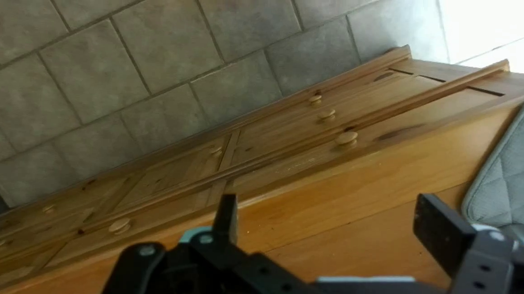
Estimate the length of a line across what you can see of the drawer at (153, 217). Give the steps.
Actual span ≈ 36.0 cm
Edges: (56, 254), (207, 197)
Span in pixels = √((207 - 56)² + (254 - 197)²) = 161 px
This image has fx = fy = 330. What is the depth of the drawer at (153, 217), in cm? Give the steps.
Depth = focal length × actual span / span in pixels = 330 × 36.0 / 161 = 73.8 cm
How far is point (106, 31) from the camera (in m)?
1.189
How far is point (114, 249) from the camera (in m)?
0.493
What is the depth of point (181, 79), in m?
1.246
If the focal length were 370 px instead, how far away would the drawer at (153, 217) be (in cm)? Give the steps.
Depth = focal length × actual span / span in pixels = 370 × 36.0 / 161 = 82.7 cm
